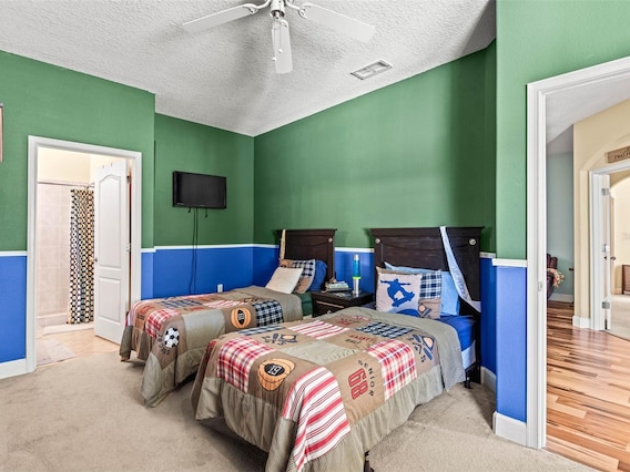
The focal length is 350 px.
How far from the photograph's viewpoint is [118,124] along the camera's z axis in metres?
3.68

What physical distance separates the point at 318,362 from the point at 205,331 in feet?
4.63

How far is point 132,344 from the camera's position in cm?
325

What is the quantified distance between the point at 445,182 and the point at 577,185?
2626mm

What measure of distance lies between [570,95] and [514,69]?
7.17 feet

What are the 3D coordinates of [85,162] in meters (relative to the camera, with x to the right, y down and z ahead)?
(-3.47, -1.12, 5.27)

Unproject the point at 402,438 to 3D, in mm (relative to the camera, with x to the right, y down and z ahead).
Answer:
(521, 1215, 2132)

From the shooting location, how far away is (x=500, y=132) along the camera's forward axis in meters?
2.22

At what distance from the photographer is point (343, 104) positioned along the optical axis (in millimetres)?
4145

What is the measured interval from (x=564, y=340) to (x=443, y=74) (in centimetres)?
323

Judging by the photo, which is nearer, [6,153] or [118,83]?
[6,153]

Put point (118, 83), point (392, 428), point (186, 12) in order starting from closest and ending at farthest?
1. point (392, 428)
2. point (186, 12)
3. point (118, 83)

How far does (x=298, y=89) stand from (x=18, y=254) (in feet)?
10.2

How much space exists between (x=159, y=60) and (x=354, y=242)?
2.66 meters

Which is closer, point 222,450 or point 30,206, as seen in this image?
point 222,450

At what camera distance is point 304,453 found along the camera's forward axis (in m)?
1.56

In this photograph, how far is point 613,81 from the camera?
1.90 m

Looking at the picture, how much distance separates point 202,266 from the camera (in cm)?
493

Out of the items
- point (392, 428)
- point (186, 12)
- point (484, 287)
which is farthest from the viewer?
point (484, 287)

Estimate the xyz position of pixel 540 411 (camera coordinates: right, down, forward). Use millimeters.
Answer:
(1293, 1008, 2055)

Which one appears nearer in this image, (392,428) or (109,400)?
(392,428)

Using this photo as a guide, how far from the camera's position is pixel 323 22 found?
2.22m

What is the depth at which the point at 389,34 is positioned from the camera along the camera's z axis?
2.76m
